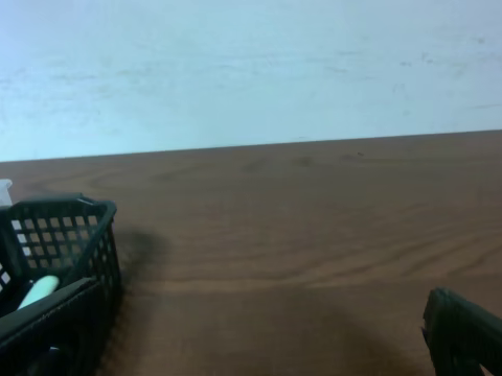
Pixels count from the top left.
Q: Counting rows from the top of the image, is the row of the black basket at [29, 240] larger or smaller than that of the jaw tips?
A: smaller
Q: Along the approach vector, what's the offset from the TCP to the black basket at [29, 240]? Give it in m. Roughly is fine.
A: 0.20
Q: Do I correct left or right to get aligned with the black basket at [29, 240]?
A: left
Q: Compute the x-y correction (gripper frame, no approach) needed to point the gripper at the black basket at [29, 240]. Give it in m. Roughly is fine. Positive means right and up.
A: -0.23, -0.11
